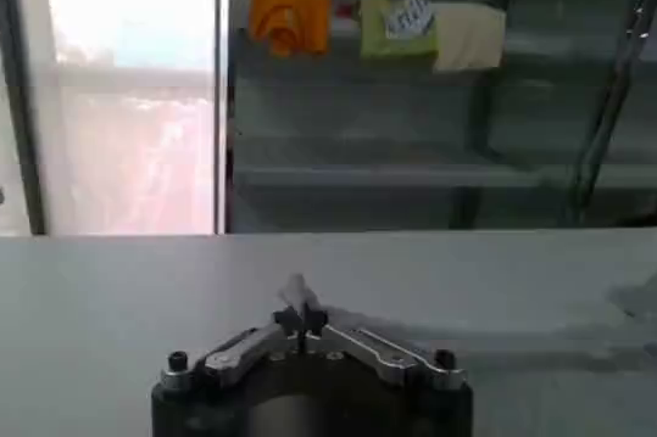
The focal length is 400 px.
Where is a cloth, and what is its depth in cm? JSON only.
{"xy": [290, 11], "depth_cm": 88.3}
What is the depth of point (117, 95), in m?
1.448
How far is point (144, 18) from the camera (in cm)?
136.3
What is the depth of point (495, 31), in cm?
99.6
